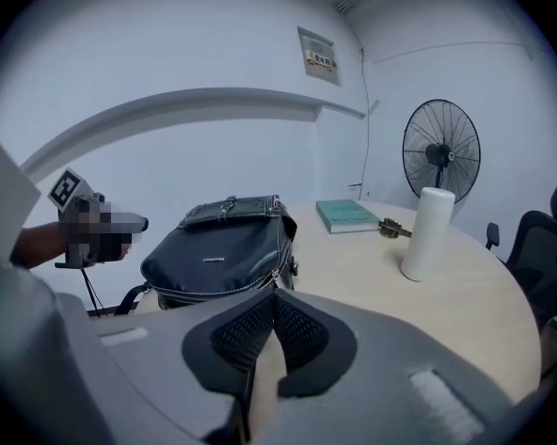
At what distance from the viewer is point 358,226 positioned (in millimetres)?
397

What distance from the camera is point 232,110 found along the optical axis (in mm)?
776

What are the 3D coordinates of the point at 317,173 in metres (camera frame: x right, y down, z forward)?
(0.362, -0.452, 1.251)

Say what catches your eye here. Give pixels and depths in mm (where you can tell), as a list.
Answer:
- floor fan [440, 154]
- bag [222, 252]: 212 mm

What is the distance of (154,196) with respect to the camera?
0.721 m

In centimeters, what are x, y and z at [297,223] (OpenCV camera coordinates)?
(6.7, 0.3, 49.2)

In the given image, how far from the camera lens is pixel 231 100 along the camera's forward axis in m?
0.745

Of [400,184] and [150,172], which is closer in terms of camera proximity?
[150,172]

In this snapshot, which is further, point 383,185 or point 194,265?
point 383,185

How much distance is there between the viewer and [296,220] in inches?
20.11

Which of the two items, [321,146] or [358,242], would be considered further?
[321,146]

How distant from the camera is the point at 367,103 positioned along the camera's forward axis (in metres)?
1.070

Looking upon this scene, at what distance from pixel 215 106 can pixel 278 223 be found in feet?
3.185

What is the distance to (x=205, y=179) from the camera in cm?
85.1

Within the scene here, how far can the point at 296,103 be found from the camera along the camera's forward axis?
0.943 m

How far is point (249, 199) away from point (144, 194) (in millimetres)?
852

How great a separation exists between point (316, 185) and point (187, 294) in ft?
4.306

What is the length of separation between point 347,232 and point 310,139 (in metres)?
1.024
